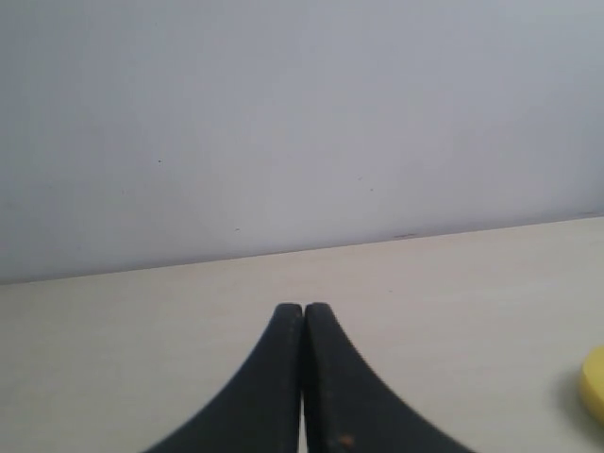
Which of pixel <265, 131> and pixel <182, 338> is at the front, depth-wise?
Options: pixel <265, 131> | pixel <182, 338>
pixel <182, 338>
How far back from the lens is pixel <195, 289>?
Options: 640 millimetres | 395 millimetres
640 millimetres
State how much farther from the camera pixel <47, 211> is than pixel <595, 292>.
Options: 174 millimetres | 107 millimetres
174 millimetres
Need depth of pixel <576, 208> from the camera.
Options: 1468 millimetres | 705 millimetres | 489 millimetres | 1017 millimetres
705 millimetres
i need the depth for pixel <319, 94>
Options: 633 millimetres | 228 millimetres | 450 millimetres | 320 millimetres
633 millimetres
